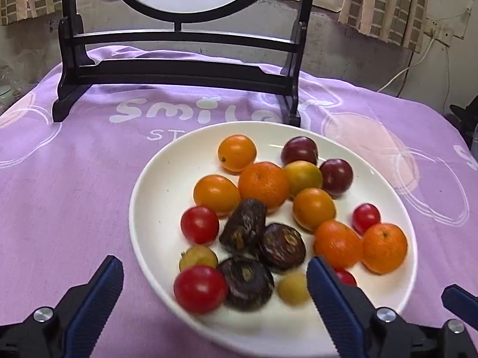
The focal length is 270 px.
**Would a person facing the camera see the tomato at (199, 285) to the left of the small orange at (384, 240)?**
no

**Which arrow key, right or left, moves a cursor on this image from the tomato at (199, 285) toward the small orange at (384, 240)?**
right

